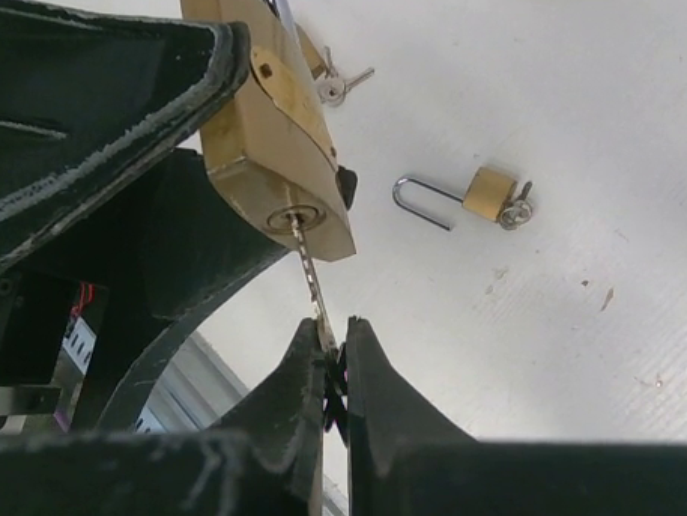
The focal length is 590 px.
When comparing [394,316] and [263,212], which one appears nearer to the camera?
[263,212]

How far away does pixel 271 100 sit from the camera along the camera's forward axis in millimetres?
121

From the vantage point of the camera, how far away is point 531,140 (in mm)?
384

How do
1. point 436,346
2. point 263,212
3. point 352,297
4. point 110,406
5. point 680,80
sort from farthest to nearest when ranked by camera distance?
point 352,297 > point 436,346 > point 680,80 > point 110,406 > point 263,212

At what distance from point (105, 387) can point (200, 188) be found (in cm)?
7.1

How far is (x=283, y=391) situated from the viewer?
0.094 meters

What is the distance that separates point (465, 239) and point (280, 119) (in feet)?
0.973

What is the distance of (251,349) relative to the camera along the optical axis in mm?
474

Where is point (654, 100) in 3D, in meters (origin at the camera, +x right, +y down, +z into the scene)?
(0.190, -0.096, 0.354)

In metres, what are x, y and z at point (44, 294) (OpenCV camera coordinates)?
(-0.096, 0.012, 0.188)

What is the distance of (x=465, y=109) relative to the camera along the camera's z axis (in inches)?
15.91

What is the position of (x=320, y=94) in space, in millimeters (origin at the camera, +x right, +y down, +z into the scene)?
(-17, -125, 445)

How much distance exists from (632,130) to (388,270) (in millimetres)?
183

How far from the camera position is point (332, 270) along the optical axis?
0.445 m

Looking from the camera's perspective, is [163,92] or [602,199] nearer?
[163,92]

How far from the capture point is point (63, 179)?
111 millimetres

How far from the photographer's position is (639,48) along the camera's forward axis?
358mm

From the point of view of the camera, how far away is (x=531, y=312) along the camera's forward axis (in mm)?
383

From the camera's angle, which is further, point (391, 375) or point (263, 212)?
point (263, 212)

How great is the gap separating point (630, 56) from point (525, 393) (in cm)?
22.3

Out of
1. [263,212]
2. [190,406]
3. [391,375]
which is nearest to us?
[391,375]

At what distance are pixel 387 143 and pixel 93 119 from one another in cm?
33.0

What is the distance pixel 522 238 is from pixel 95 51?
319mm
